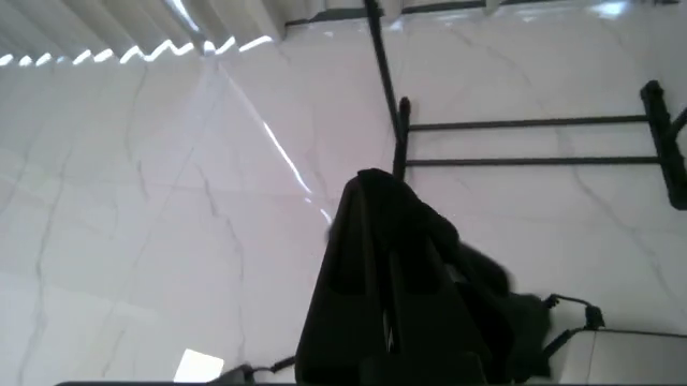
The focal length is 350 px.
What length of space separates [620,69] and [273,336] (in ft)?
4.39

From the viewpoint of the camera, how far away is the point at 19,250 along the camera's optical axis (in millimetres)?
1375

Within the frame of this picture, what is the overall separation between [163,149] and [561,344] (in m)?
1.48

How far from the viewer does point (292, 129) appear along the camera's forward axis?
51.95 inches

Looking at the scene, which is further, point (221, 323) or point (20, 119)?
point (20, 119)

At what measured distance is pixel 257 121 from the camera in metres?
1.38

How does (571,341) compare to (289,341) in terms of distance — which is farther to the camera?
(289,341)

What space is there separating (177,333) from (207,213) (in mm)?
401

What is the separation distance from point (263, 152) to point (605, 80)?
1.16 m

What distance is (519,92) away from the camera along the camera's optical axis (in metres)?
1.15

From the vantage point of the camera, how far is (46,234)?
138.6 centimetres

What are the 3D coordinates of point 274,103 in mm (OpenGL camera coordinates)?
(-274, 372, -1405)

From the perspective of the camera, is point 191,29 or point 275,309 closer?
point 275,309

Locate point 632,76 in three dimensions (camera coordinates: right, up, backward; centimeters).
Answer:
(89.6, 36.8, -106.5)

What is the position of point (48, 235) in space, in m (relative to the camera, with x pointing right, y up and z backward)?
(-1.179, -0.160, -1.379)

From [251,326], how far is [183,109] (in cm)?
102.5

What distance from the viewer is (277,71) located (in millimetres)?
1485

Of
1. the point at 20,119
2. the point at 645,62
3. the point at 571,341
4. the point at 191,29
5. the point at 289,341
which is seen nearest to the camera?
the point at 571,341

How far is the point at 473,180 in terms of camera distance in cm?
103.7

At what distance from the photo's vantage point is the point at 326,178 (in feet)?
3.86

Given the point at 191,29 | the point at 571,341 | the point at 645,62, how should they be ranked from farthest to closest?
the point at 191,29 → the point at 645,62 → the point at 571,341

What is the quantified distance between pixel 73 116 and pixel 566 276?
2177mm

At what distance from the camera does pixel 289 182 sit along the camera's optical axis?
1207 millimetres
